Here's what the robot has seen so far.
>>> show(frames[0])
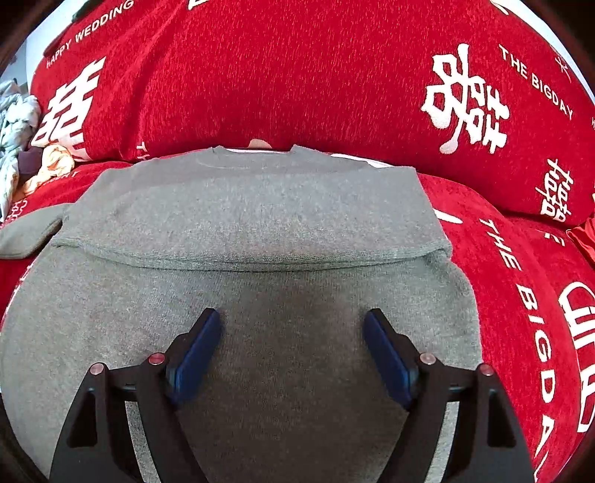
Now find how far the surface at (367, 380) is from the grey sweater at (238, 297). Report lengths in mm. about 82 millimetres
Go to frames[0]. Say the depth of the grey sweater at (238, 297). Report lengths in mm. about 125 millimetres
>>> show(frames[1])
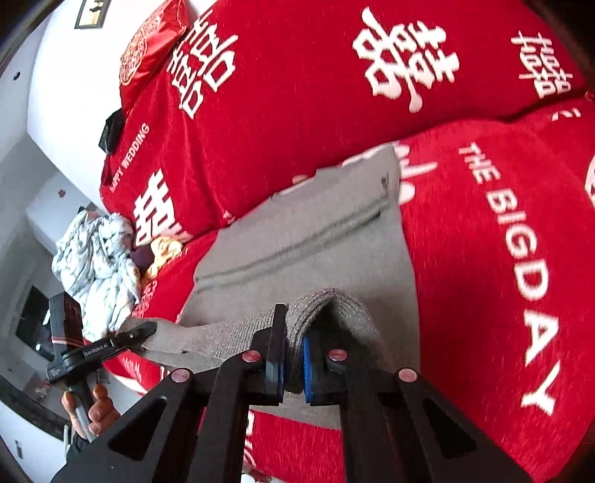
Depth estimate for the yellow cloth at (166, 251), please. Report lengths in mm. about 785 millimetres
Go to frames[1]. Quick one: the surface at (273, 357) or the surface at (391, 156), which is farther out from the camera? the surface at (391, 156)
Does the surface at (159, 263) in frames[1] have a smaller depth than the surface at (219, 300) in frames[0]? no
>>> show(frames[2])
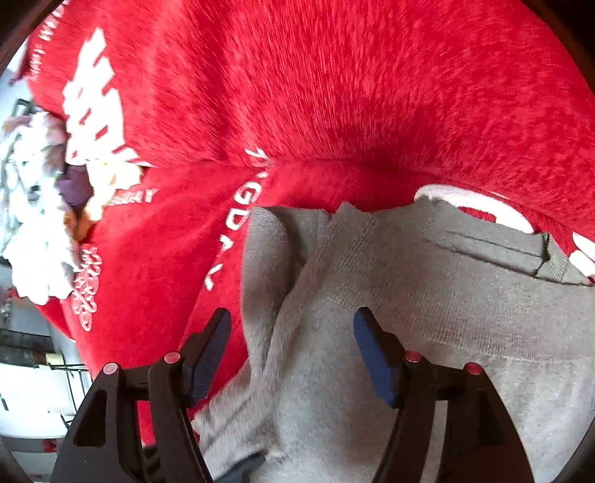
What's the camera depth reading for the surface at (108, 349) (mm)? about 262 millimetres
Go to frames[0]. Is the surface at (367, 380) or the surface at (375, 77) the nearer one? the surface at (367, 380)
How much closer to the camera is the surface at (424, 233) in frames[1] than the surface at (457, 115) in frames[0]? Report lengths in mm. 31 millimetres
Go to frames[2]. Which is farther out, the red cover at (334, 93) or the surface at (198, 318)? the surface at (198, 318)
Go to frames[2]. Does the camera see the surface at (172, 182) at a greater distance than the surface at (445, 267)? yes
